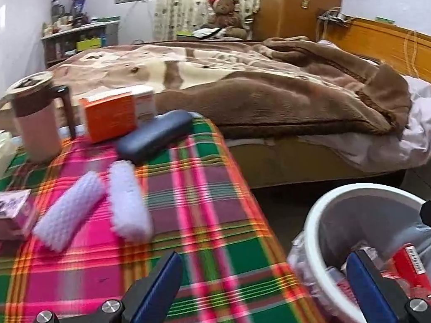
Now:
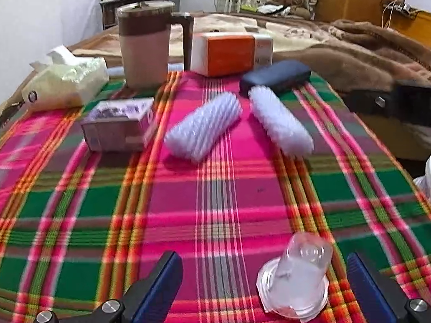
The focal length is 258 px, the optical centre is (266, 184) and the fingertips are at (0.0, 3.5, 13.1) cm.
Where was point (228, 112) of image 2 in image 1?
[88, 195]
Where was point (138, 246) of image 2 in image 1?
out of view
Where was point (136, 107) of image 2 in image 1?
[16, 201]
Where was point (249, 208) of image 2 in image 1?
[91, 299]
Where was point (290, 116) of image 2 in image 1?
[135, 197]
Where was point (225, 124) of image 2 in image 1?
[86, 208]
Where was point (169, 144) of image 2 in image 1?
[36, 238]
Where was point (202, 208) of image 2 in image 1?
[59, 298]
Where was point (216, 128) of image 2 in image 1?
[74, 216]
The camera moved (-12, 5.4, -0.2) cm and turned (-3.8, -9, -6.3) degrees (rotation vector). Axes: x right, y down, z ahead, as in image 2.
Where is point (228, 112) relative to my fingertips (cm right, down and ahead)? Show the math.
Same point in image 1: (88, 195)
Lens distortion: too large to triangulate
Depth ≈ 26.7 cm
Right of the camera ≈ -4.1 cm
Down from the camera ≈ -7.8 cm
Offset = (right, down, depth) - fingertips = (-4.1, -7.8, 26.7) - (0.0, 3.5, 13.1) = (-4.1, -11.3, 13.6) cm
Is that point where the fingertips would close? no
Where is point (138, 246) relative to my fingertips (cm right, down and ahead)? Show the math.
Same point in image 1: out of view, so can't triangulate
Depth ≈ 16.0 cm
Right of the camera ≈ -8.9 cm
Down from the camera ≈ 4.3 cm
Offset = (right, down, depth) - fingertips = (-8.9, 4.3, 16.0) - (0.0, 3.5, 13.1) = (-8.9, 0.8, 2.9) cm
Is that point where the fingertips would close? no
